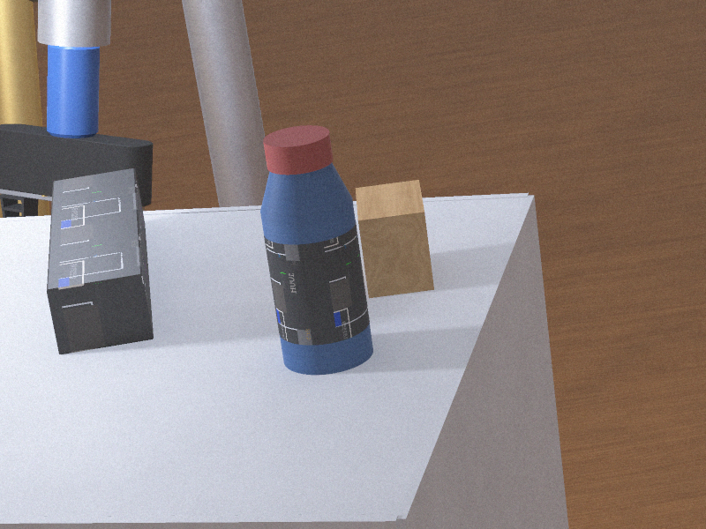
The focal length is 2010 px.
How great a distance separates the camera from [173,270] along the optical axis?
1.073 m

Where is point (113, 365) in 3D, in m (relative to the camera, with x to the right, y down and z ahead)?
(-0.115, 0.048, 0.963)

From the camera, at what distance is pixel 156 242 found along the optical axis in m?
1.117

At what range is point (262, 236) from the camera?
1.104 meters

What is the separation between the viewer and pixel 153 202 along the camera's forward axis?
2979mm

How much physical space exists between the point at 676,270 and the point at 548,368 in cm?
137.1

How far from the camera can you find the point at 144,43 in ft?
12.731

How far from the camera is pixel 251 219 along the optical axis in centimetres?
113.2

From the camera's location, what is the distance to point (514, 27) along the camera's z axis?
3.635 m

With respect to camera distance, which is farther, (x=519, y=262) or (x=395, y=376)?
(x=519, y=262)

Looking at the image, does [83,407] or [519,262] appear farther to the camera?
[519,262]

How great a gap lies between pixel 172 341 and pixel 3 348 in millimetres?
88

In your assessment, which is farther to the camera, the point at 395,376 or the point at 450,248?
the point at 450,248

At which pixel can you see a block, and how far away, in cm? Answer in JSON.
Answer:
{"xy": [394, 239], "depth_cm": 98.9}

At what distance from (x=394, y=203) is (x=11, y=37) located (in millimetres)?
948

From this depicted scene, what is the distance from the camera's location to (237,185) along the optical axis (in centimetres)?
195.0

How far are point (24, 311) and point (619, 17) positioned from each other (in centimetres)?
268.5

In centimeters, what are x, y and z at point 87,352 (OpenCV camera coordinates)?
(-12.9, 4.3, 98.2)
